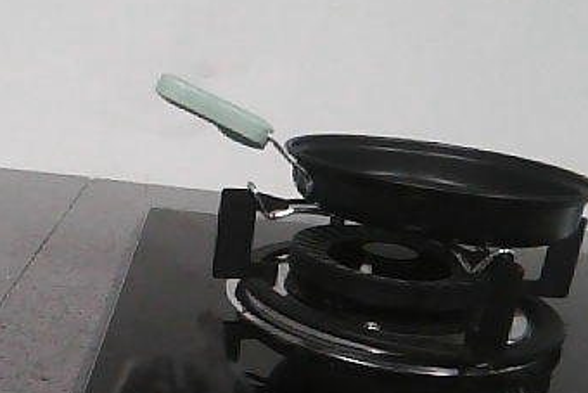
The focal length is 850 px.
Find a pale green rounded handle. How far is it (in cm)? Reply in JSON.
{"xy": [237, 123], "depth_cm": 37.8}
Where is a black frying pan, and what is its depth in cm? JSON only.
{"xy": [434, 189], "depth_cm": 38.0}
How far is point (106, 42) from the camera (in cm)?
71.1
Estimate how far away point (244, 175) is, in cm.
74.1
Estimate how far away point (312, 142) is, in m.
0.52
